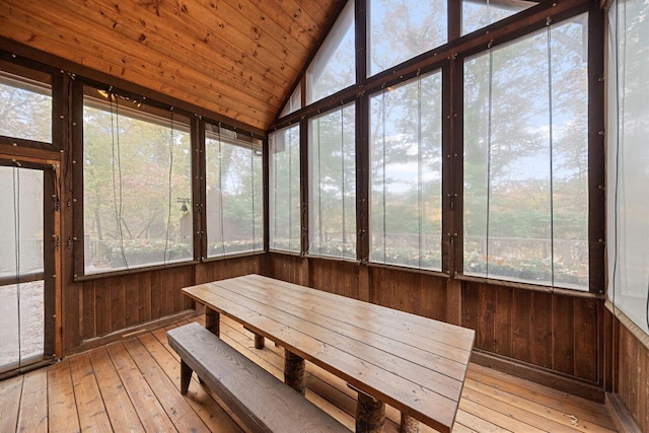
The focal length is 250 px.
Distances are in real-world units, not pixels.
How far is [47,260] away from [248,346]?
1920 millimetres

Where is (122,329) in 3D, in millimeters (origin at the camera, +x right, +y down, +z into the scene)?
(-2105, 1171, 2582)

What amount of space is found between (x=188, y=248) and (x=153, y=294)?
1.99ft

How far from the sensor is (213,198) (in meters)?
3.29

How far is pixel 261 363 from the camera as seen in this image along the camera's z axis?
2119 mm

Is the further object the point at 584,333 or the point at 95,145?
the point at 95,145

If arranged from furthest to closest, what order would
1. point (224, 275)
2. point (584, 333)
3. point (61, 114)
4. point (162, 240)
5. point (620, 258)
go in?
point (224, 275), point (162, 240), point (61, 114), point (584, 333), point (620, 258)

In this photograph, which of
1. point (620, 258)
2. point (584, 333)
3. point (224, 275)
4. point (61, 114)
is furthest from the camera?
point (224, 275)

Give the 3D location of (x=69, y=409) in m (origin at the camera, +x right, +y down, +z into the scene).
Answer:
(-1.69, 1.27, 1.64)

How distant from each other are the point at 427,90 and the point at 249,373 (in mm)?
2647

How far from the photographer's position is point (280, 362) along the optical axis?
7.00 ft

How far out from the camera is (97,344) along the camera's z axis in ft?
7.90

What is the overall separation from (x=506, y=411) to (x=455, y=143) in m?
1.97

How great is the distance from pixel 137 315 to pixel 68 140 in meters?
1.85

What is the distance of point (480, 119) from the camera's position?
2059mm

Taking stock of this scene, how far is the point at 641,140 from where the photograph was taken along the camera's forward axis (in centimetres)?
124

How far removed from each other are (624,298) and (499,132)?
4.28 ft

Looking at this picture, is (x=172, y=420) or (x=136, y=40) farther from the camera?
(x=136, y=40)

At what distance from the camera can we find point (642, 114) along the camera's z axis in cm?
123

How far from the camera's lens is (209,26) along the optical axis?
251 cm

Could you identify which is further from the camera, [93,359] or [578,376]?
[93,359]

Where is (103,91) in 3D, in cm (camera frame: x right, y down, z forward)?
(-217, -123, 244)

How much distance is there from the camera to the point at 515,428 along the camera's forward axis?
1.46 meters
